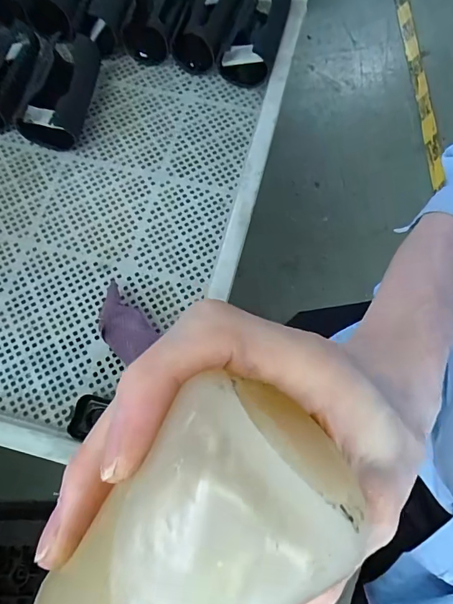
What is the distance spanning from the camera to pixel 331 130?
47.14 inches

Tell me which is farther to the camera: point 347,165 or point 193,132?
point 347,165

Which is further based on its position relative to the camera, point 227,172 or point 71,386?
point 227,172

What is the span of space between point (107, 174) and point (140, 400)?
56.1cm

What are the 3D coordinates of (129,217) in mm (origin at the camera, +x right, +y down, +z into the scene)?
(-138, -121, 578)

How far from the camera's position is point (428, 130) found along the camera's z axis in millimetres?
1183

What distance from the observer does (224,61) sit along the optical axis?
61.9cm

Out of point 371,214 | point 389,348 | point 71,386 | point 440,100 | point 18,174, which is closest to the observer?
point 389,348

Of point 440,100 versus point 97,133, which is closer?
point 97,133

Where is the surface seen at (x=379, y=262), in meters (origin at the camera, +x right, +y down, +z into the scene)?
(0.413, -0.107, 1.097)

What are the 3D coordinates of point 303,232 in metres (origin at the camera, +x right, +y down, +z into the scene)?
(0.211, -0.191, 1.115)

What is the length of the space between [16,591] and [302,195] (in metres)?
1.09

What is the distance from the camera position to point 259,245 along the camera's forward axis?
1.10m

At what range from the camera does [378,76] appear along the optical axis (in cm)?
125.1

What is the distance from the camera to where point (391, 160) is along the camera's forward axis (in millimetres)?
1150

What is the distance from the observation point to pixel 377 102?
3.983 feet

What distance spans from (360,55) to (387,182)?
45.2cm

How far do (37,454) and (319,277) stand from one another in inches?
32.64

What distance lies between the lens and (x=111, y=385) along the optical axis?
510 mm

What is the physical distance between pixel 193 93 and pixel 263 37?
15.5 cm

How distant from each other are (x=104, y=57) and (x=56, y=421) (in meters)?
0.55

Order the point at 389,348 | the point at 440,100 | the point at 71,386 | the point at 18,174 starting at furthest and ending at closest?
the point at 440,100
the point at 18,174
the point at 71,386
the point at 389,348

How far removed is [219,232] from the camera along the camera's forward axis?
1.876 feet
